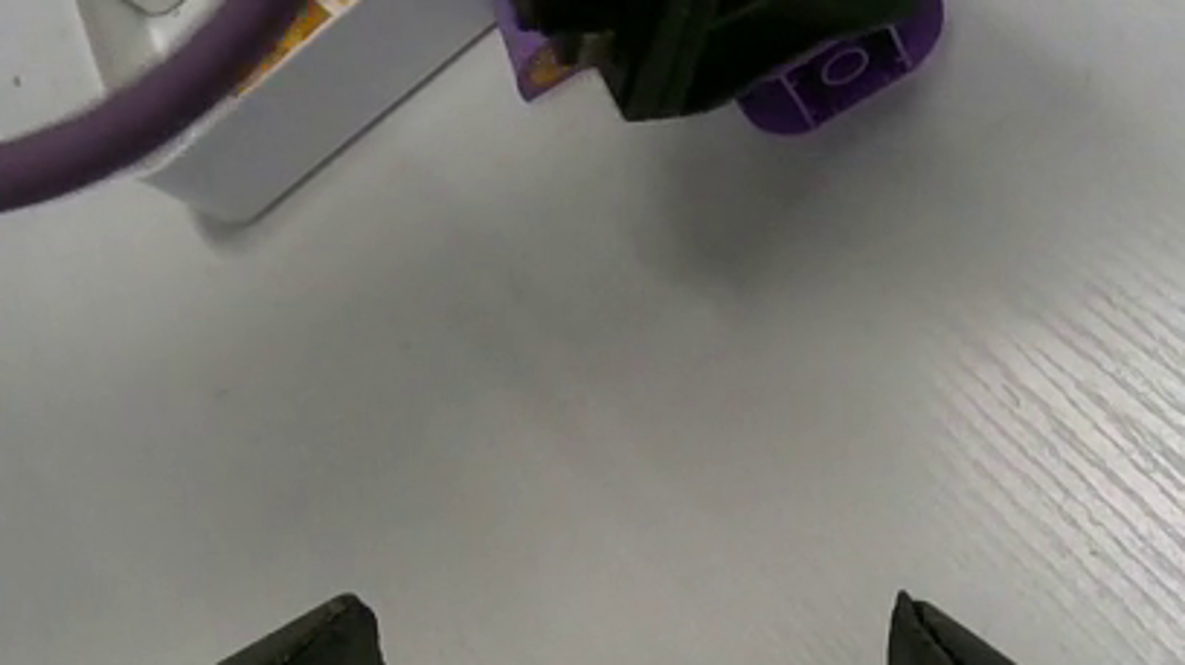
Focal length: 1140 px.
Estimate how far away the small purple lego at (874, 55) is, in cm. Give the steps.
Real span: about 5.9 cm
Endpoints: (753, 124), (943, 16)
Span in the image = sqrt((943 - 753)^2 + (124 - 16)^2) = 219 px
Distance = focal length * real span / span in the image = 1140 * 5.9 / 219 = 30.7 cm
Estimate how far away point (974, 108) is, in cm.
30.5
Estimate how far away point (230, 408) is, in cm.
39.5
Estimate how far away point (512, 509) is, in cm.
34.1
